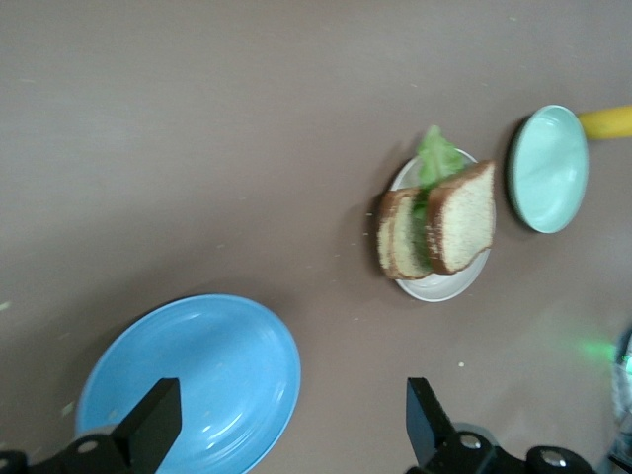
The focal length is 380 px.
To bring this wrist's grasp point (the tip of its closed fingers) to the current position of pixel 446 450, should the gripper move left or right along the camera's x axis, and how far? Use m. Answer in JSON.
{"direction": "right", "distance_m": 0.044}

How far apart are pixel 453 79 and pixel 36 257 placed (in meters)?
0.507

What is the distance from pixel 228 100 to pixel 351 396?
371 millimetres

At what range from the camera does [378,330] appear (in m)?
0.490

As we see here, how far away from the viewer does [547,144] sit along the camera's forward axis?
61.8 cm

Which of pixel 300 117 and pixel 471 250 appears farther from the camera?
pixel 471 250

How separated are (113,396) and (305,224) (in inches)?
9.53

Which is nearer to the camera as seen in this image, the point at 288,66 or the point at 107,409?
the point at 107,409

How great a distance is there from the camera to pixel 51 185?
300mm

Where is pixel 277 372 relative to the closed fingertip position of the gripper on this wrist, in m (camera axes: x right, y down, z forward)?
(-0.034, 0.079, 0.244)

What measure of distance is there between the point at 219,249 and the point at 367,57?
0.273 metres

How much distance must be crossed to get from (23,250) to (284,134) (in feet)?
0.816

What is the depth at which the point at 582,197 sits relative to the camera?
0.704 meters

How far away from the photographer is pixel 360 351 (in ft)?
1.571

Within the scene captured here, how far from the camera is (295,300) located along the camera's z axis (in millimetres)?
424

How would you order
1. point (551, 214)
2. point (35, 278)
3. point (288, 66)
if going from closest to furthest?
point (35, 278) → point (288, 66) → point (551, 214)

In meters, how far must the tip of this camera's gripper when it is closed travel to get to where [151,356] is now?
0.236

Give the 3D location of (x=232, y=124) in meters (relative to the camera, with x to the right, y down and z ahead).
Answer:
(-0.083, -0.112, 0.367)

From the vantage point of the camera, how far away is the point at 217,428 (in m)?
0.389

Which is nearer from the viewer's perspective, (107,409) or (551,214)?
(107,409)

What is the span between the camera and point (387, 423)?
515 mm

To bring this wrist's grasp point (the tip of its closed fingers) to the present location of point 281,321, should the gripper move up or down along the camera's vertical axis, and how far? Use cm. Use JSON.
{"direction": "down", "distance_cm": 2.5}

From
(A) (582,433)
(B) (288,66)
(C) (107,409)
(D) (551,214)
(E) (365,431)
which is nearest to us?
(C) (107,409)

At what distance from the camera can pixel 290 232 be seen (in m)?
0.412

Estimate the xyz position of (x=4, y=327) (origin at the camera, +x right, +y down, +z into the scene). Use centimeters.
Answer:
(-24.5, 6.7, 29.6)

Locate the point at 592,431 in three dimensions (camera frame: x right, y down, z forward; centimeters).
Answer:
(59.7, 41.5, 83.1)

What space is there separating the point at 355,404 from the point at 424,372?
11.8 centimetres
